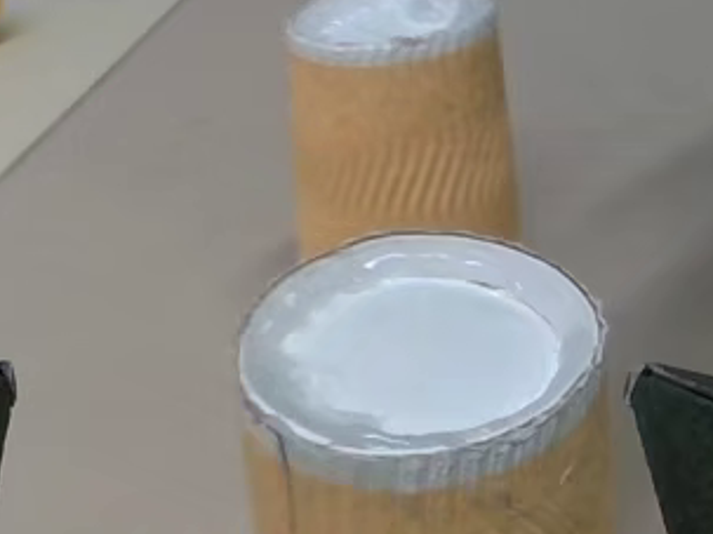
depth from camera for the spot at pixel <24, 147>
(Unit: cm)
38.8 cm.
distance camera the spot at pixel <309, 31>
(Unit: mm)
229 mm.
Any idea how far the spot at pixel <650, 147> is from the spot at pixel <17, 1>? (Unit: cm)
40.6 cm.
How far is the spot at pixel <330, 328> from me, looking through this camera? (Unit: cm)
14.2 cm.
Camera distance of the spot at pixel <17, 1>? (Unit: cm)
56.1 cm.
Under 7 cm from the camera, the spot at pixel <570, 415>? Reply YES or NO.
NO.
